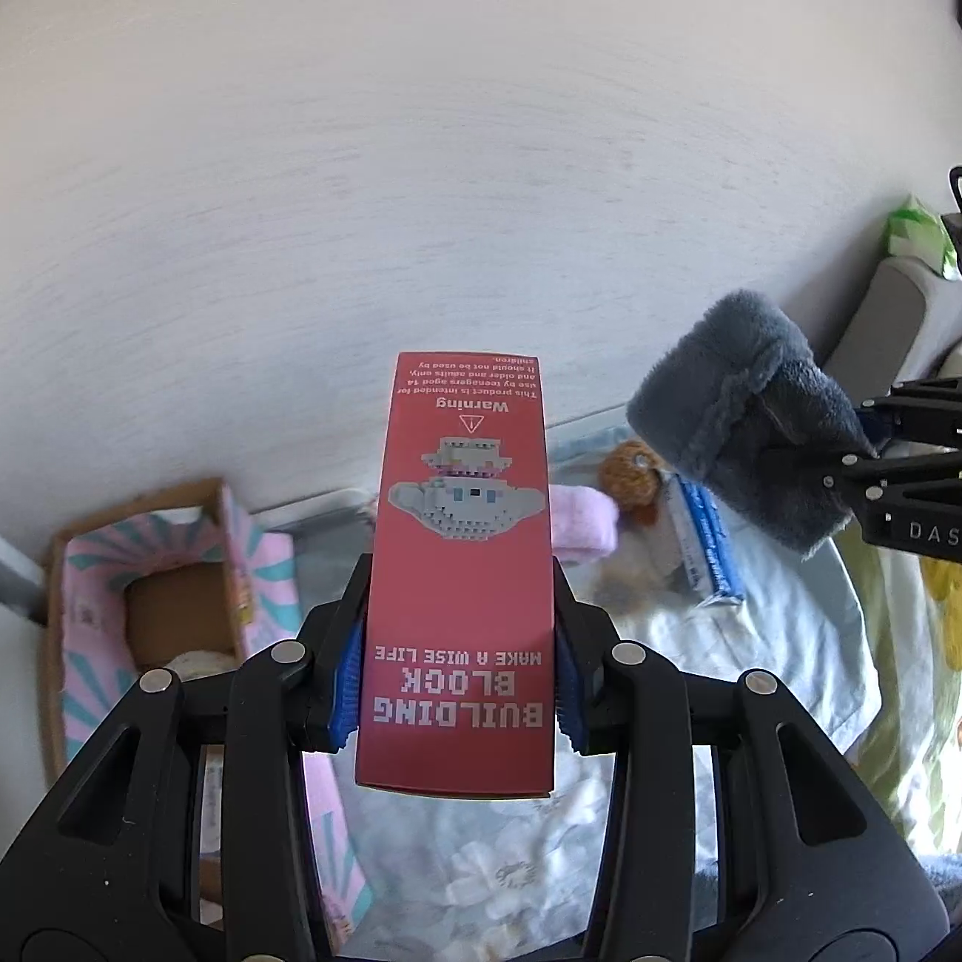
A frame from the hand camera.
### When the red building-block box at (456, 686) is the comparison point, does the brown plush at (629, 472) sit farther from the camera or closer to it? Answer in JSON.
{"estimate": "farther"}

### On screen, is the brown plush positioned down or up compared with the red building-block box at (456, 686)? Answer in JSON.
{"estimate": "up"}

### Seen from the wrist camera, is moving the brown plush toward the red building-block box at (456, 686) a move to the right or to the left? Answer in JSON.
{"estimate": "left"}

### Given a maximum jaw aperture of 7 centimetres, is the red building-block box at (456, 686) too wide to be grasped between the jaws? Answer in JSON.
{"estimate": false}

